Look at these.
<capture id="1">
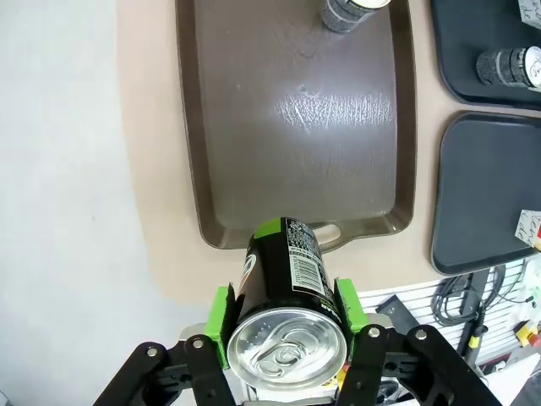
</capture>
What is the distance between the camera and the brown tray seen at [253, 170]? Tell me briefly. Somewhere near 39.0 cm.
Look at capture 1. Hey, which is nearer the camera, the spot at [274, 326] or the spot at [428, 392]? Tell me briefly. The nearer one is the spot at [428, 392].
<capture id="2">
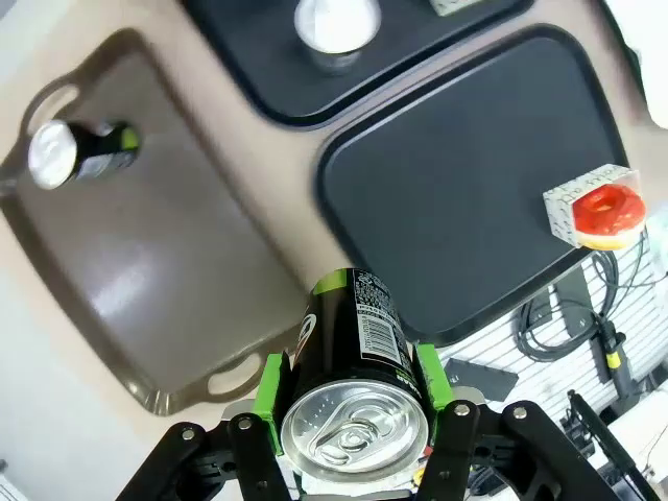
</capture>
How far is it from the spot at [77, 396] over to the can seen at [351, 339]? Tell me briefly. Roughly 55.9 cm in a straight line.
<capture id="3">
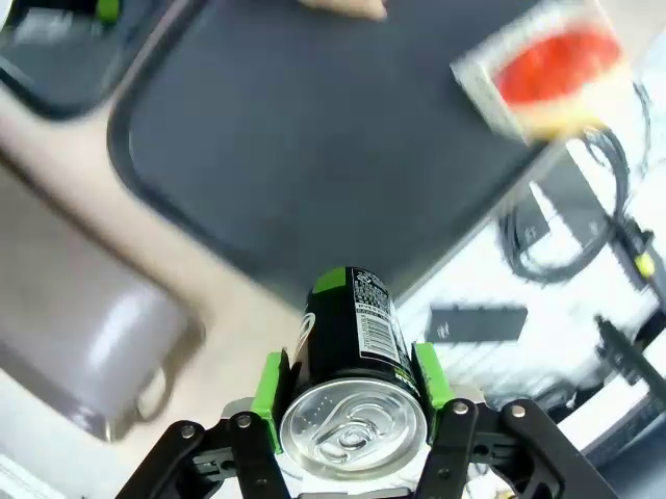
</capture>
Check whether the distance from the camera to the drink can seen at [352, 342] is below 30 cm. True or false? True.
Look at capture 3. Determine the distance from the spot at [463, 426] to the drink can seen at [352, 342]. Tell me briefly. About 5.1 cm.
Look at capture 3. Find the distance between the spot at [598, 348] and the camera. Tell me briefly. Estimated at 53.4 cm.
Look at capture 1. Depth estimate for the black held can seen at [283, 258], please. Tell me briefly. 14.5 cm from the camera.
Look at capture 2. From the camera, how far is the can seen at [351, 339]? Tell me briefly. Approximately 13.3 cm.
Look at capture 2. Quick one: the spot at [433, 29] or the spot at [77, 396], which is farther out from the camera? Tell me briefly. The spot at [77, 396] is further away.
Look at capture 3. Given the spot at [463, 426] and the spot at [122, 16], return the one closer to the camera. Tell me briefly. The spot at [463, 426], I think.
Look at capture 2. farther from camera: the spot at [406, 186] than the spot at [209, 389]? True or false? False.
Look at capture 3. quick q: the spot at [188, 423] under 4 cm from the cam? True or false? False.
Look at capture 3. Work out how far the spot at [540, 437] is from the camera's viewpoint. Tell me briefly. About 8.1 cm from the camera.
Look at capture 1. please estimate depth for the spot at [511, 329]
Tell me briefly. About 74.4 cm.
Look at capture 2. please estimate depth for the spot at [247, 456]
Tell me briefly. It's roughly 9.0 cm from the lens.
